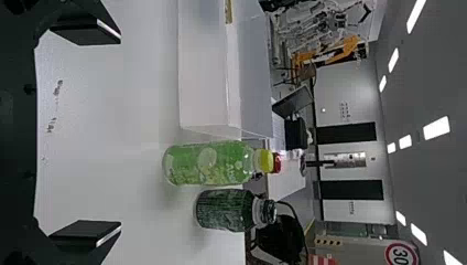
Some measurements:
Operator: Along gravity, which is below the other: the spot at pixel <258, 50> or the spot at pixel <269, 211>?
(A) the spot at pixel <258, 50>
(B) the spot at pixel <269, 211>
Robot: A
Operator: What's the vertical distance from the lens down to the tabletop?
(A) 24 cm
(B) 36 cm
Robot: A
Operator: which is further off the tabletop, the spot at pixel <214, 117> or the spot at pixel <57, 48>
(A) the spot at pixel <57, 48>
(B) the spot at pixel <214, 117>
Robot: B
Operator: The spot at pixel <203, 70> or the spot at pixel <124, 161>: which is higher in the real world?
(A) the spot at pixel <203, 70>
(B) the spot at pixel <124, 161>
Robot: A
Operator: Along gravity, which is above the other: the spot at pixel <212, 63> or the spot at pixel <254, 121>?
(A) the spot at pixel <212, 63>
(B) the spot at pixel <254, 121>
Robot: A
